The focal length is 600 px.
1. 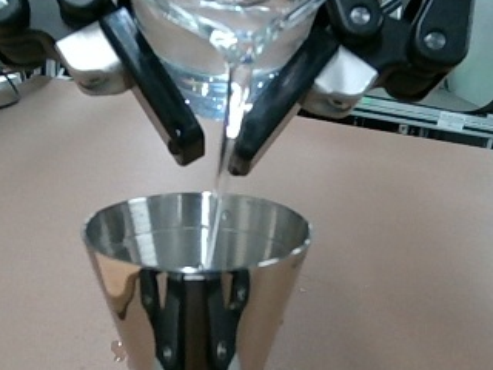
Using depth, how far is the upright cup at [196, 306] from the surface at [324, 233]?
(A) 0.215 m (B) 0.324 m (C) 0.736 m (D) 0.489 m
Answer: D
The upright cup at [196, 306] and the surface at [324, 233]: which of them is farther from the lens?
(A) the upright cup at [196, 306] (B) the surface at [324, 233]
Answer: B
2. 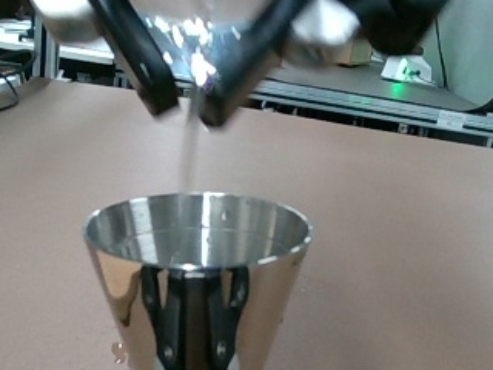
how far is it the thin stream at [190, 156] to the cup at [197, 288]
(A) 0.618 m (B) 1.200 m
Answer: A
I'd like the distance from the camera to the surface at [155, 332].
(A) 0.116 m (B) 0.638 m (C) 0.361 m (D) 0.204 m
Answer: A
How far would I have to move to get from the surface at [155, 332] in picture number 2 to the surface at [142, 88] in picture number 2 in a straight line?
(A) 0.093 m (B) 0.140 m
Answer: A
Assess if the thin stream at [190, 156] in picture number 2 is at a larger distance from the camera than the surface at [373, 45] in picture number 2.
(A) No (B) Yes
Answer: B
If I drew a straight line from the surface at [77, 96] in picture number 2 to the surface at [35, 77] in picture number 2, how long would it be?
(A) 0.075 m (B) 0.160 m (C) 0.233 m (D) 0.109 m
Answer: B
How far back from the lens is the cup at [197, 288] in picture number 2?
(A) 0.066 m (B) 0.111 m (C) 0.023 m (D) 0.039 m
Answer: B
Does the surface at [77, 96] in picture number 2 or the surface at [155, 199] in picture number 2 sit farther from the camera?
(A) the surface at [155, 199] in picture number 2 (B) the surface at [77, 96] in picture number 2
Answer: B
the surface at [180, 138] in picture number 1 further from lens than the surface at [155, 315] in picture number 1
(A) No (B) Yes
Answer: B
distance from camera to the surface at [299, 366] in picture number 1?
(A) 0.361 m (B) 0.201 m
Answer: A
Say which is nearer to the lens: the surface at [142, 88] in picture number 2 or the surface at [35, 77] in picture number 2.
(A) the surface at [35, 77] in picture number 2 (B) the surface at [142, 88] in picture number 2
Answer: B
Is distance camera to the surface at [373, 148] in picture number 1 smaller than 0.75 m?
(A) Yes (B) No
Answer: B
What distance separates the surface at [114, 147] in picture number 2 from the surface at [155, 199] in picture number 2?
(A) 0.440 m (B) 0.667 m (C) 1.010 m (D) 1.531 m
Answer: B
